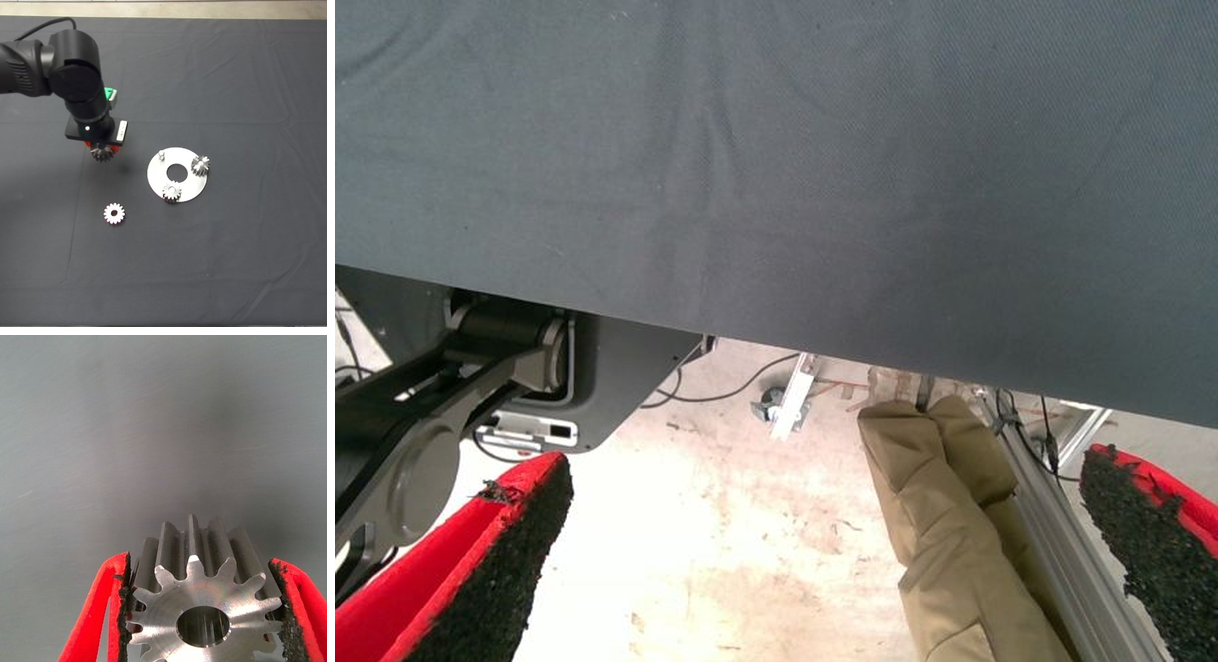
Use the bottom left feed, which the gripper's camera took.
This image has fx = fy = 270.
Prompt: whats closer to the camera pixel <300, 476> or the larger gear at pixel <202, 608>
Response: The larger gear at pixel <202, 608>

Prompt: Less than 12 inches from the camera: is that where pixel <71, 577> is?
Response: Yep

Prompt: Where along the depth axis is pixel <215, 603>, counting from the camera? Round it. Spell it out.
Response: Three inches

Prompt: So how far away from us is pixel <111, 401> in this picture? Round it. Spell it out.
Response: Five inches

